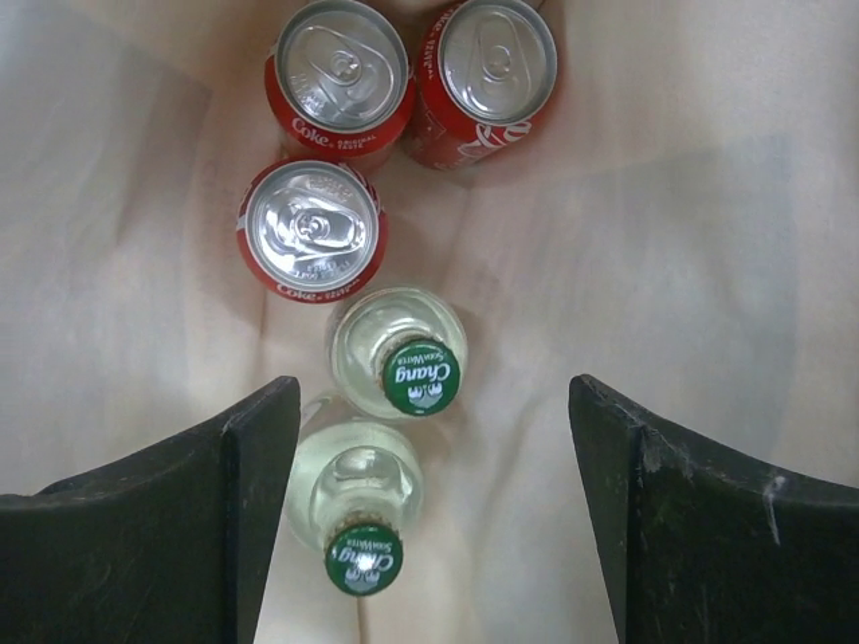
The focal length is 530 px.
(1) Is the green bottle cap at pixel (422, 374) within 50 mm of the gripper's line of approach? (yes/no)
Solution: Yes
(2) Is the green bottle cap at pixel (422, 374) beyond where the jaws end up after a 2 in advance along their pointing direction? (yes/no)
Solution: No
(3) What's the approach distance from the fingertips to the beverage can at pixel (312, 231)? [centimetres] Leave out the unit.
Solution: 8.8
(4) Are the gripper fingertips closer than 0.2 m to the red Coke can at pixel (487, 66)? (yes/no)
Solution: Yes
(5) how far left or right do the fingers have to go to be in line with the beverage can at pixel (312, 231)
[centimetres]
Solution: left: 5.1
